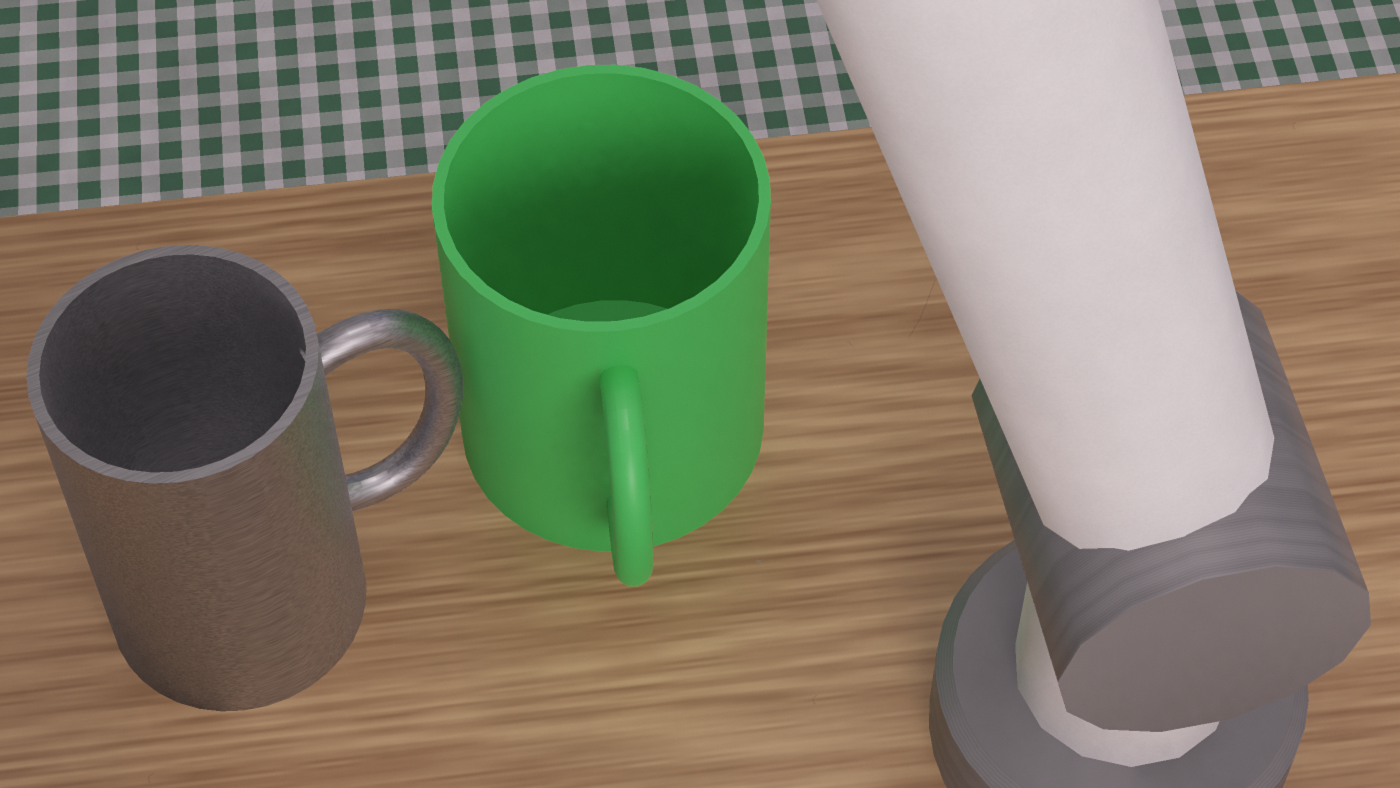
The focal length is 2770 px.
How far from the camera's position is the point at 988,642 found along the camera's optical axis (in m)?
0.706

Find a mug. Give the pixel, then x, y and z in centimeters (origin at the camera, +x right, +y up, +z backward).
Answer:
[248, 526], at (-10.8, -3.2, -66.5)

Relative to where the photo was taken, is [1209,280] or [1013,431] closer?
[1209,280]

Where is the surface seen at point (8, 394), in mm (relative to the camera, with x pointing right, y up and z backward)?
(-198, 0, -791)

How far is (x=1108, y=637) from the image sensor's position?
0.600 meters

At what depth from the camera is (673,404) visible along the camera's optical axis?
70.9 cm

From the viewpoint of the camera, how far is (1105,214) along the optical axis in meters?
0.492

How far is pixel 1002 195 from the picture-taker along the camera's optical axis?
48.2 centimetres

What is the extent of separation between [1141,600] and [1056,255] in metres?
0.119

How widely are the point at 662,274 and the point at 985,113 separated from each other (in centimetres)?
33.4

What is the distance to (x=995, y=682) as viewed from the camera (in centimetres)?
69.9

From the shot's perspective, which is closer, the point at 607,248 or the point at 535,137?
the point at 535,137

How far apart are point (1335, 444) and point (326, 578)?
286 millimetres

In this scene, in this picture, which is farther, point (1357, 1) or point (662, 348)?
point (1357, 1)

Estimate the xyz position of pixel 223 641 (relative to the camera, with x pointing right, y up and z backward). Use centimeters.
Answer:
(-12.1, -6.3, -70.3)

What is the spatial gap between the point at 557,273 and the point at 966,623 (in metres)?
0.164

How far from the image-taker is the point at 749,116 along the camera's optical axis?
1.881m

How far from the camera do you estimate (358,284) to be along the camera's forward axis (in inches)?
32.01
